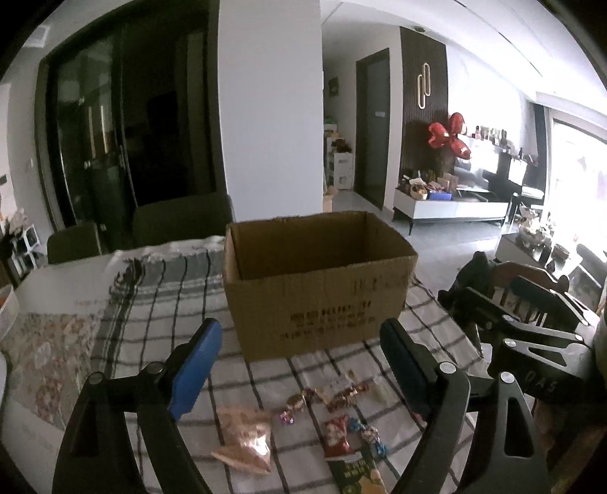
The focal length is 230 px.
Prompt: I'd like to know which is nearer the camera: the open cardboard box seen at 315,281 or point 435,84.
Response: The open cardboard box seen at 315,281.

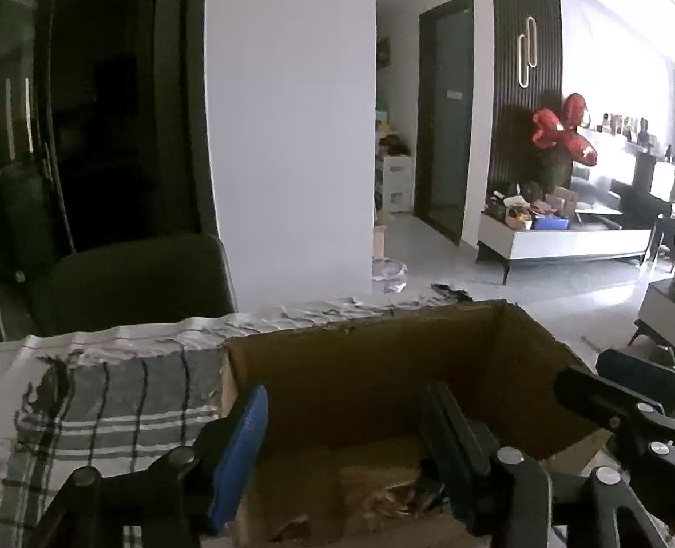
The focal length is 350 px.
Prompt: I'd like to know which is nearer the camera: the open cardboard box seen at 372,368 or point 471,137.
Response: The open cardboard box seen at 372,368.

